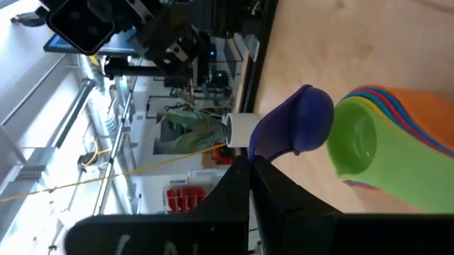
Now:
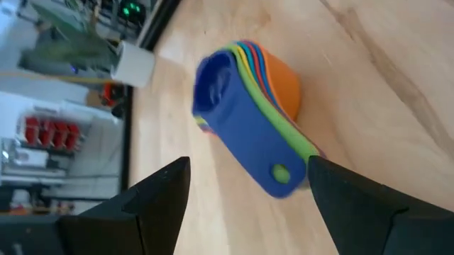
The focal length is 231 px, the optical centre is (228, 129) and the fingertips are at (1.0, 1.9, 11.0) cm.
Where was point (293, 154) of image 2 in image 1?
out of view
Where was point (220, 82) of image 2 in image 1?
[359, 133]
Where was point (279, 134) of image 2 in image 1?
out of view
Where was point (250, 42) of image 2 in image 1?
[374, 90]
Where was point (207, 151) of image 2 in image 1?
[355, 200]
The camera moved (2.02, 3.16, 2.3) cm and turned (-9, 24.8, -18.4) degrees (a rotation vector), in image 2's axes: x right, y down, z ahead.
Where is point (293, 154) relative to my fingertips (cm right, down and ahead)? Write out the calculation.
Same point in image 1: out of view, so can't triangulate
Depth ≈ 13.4 cm
Right of the camera = (x − centre x) × depth / focal length = (293 − 228) × 13.4 / 231 = 3.8 cm
Down from the camera = (y − centre y) × depth / focal length = (154 − 129) × 13.4 / 231 = 1.5 cm
Offset = (right, down, depth) − fingertips = (3.8, 1.5, 13.4) − (1.0, 1.9, 11.0) = (2.8, -0.4, 2.4) cm
Would the fingertips close on that exact spot? no
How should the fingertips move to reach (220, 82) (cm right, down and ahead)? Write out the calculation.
Same point in image 1: (359, 133)
Lens distortion: small
Without the rotation = (359, 133) rotated by (9, -24.8, 18.4) degrees = (247, 120)
Parallax in y = 120 − 82 = 38 px
Pixels from centre = 120 − 129 = -9 px
Depth = (focal length × move down − pixels from centre × move ahead) / parallax = (231 × 3.16 − (-9) × 2.3) / 38 = (729.96 − (-20.7)) / 38 = 750.66 / 38 = 19.8 cm
Right of the camera = (x − centre x) × depth / focal length = (220 − 228) × 19.8 / 231 = -0.7 cm
Down from the camera = (y − centre y) × depth / focal length = (82 − 129) × 19.8 / 231 = -4.0 cm
Offset = (right, down, depth) − fingertips = (-0.7, -4.0, 19.8) − (1.0, 1.9, 11.0) = (-1.7, -5.9, 8.8) cm
Would the fingertips close on that exact spot? no
